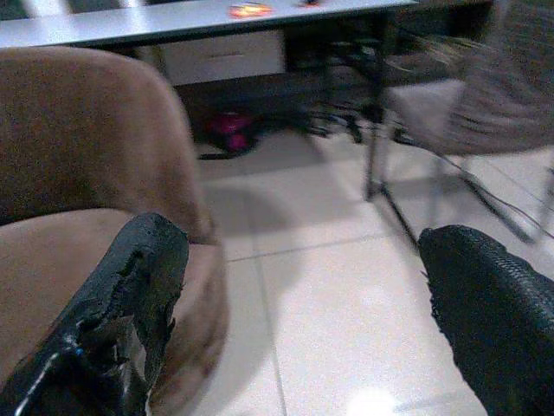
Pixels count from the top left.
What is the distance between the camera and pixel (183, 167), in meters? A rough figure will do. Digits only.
0.65

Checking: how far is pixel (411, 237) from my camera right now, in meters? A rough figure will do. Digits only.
1.18

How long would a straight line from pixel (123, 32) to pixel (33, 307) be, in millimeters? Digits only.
705

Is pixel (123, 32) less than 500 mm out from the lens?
No

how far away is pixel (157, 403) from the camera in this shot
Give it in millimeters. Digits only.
643

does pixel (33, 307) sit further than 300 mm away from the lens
Yes

